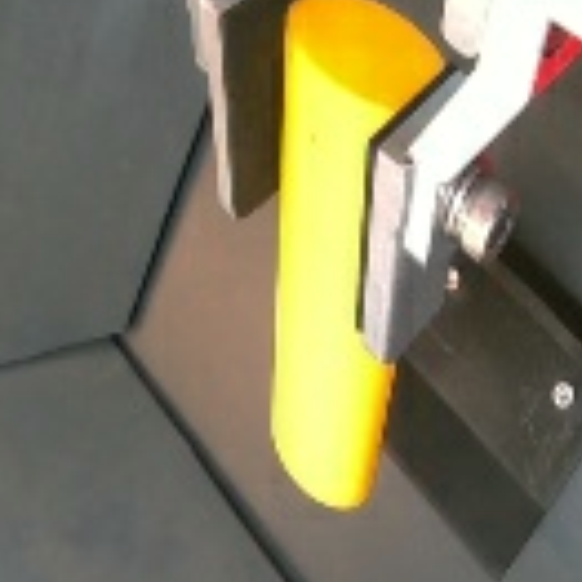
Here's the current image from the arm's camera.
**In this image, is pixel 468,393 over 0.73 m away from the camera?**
Nope.

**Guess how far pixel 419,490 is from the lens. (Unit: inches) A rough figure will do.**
15 in.

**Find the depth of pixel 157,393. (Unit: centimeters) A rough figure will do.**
Maybe 53 cm.

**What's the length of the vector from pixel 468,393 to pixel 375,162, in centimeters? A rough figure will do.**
I get 29 cm.

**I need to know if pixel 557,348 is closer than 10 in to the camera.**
Nope.

